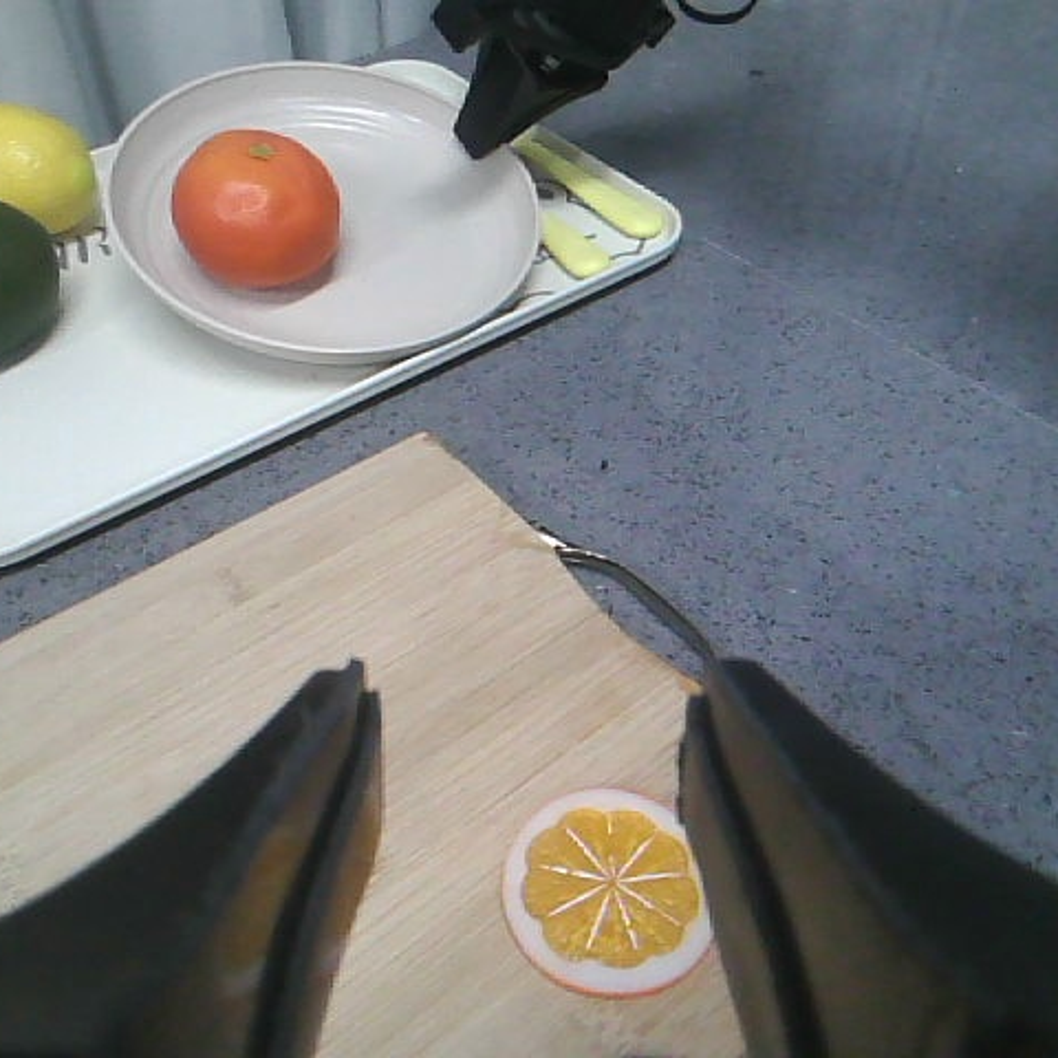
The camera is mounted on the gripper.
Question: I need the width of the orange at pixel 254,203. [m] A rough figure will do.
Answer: About 0.07 m

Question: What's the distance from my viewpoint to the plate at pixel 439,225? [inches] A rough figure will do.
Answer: About 22 in

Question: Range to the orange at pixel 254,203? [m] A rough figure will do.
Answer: About 0.47 m

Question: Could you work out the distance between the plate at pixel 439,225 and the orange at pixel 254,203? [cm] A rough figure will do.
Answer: About 11 cm

